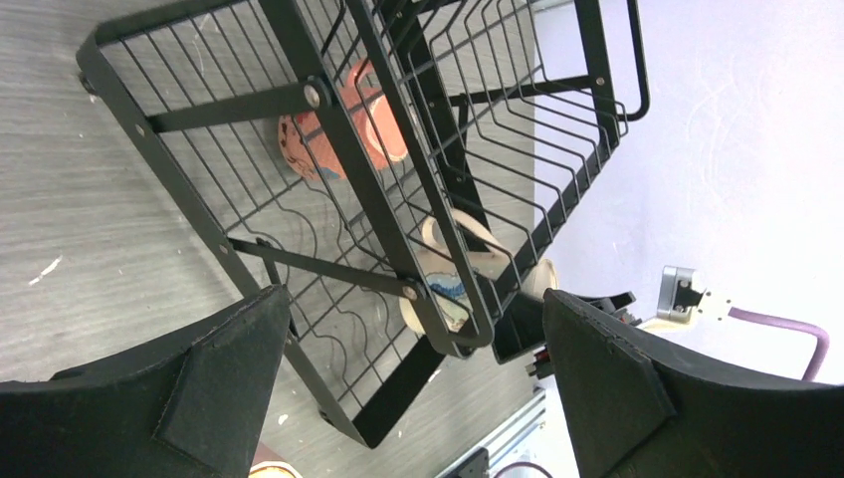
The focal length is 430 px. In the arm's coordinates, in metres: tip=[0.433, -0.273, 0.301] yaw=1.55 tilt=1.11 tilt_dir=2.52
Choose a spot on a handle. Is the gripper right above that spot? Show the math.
Handle: pixel (634, 117)
Spot straight below the gripper: (151, 256)
Offset right in the image ≈ 0.269 m
Offset up in the image ≈ 0.112 m
Image right, in the arm's axes = (cos(yaw), sin(yaw)) = (cos(1.55), sin(1.55)) = (0.021, 1.000)
Image up, in the arm's axes = (-sin(yaw), cos(yaw)) = (-1.000, 0.021)
Move = offset right × image right + offset up × image up = 0.269 × (0.021, 1.000) + 0.112 × (-1.000, 0.021) = (-0.106, 0.271) m
New position = tip + move = (0.433, -0.273) + (-0.106, 0.271) = (0.327, -0.002) m
Length of the move = √((-0.106)² + 0.271²) = 0.291 m
Lined up (within 0.02 m)? 0.291 ≥ 0.02, so no
